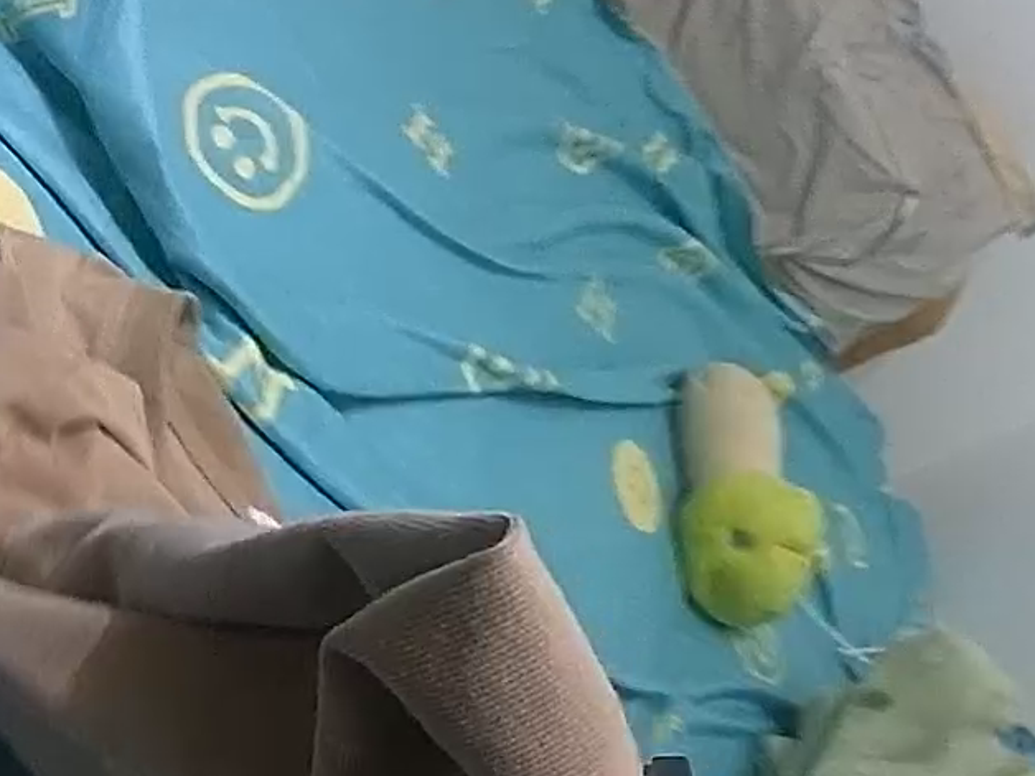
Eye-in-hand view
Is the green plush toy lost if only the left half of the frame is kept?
yes

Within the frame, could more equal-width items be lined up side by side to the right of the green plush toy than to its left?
no

